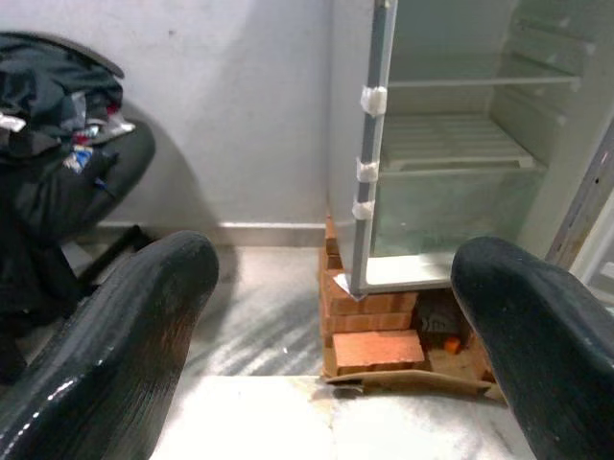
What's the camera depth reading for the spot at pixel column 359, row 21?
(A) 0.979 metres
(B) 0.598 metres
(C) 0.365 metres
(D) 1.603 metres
(B) 0.598 metres
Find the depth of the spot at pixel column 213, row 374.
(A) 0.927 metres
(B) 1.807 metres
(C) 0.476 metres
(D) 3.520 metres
(A) 0.927 metres
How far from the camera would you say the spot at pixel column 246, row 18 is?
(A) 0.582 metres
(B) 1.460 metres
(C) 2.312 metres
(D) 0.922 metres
(D) 0.922 metres
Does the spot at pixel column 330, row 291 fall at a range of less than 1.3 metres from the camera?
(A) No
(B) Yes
(B) Yes
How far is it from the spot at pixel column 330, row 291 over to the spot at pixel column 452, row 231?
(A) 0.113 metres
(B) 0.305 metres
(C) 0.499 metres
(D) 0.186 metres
(B) 0.305 metres
